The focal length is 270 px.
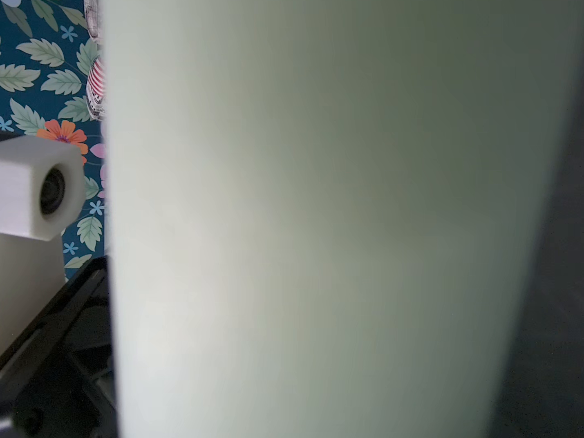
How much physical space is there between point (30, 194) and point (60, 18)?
696mm

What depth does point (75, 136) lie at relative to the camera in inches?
22.29

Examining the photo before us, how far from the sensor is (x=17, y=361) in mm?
92

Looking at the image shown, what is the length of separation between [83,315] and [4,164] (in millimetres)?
65

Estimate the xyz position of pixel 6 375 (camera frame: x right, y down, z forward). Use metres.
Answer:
(-0.100, 0.051, 0.088)

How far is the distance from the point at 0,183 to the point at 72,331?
0.06 meters

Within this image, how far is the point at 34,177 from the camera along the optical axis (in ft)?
0.26

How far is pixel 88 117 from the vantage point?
1.891 ft

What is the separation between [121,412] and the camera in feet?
0.22

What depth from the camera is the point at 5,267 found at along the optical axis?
8.8 centimetres

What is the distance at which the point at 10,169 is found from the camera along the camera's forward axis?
0.07m

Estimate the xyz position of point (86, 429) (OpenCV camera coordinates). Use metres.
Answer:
(-0.081, 0.077, 0.102)

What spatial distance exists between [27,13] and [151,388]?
0.76m

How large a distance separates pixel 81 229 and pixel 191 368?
73.0 cm

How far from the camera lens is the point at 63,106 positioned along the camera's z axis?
543mm

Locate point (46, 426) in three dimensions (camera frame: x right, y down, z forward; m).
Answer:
(-0.083, 0.065, 0.086)

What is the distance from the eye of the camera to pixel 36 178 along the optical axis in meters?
0.08

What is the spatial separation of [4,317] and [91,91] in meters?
0.66
